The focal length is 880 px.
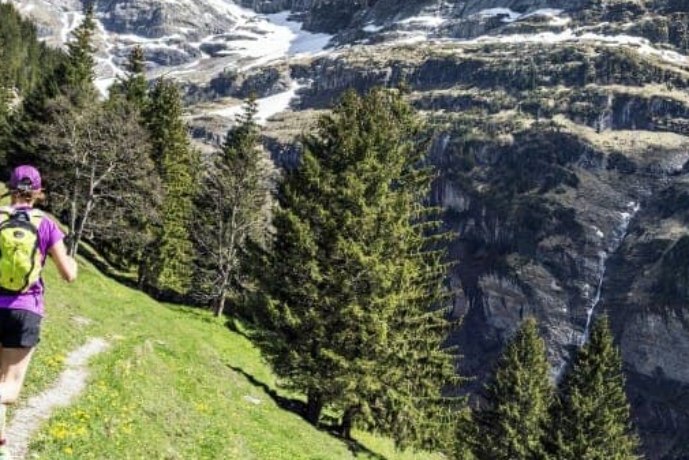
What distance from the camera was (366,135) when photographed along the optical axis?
119 feet

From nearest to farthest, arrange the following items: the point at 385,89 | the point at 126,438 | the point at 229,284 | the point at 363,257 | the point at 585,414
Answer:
the point at 126,438 < the point at 363,257 < the point at 385,89 < the point at 585,414 < the point at 229,284

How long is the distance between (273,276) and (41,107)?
131ft

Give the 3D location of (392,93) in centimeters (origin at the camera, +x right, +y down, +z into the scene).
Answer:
(230, -655, 4174)

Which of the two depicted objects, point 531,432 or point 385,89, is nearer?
point 385,89

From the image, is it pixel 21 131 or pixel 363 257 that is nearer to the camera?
pixel 363 257

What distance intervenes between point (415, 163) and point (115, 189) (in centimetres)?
3086

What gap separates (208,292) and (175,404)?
153 feet

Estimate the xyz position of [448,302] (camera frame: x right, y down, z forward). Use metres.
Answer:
(5.04, 3.46, 42.52)

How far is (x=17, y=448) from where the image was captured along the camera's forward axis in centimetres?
1444

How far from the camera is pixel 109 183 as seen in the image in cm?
6509

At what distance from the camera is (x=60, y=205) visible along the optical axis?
63970mm

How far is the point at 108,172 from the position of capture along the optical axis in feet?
200

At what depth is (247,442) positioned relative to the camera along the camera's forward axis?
2428cm

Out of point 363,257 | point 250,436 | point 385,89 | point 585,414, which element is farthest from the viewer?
point 585,414

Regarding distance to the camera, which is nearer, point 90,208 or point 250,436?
point 250,436

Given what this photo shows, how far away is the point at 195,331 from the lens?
47105 mm

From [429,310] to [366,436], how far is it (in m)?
5.96

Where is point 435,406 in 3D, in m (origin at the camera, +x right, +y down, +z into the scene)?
(4.05, 7.61, 38.95)

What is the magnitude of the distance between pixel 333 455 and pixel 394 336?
234 inches

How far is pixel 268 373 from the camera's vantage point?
143 ft

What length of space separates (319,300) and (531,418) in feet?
151

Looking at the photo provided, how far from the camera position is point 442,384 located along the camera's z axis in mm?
38913
